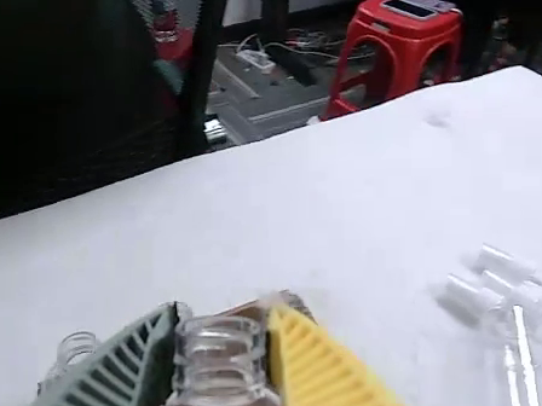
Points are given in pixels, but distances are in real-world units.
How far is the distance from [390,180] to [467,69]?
5.499 ft

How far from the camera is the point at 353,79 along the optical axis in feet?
6.389

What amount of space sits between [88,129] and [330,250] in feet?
1.198

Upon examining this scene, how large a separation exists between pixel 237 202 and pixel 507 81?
388mm

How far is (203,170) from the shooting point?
514 mm

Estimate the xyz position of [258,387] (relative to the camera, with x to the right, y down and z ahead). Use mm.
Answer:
(-3, 42, 123)

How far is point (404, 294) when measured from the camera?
1.360 ft

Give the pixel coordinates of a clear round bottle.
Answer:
(217, 404)

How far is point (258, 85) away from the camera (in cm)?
213.6

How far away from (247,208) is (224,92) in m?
1.665

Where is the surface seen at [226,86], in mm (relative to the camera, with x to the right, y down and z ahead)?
(-172, -454, 2122)

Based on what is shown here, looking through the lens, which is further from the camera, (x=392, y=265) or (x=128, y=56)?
(x=128, y=56)

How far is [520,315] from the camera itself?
15.60 inches

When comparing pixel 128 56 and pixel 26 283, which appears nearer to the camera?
pixel 26 283

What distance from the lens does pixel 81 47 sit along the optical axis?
1.799 feet

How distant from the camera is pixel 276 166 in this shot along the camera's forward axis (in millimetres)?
527

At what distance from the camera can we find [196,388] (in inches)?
4.80

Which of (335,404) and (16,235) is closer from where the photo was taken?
(335,404)
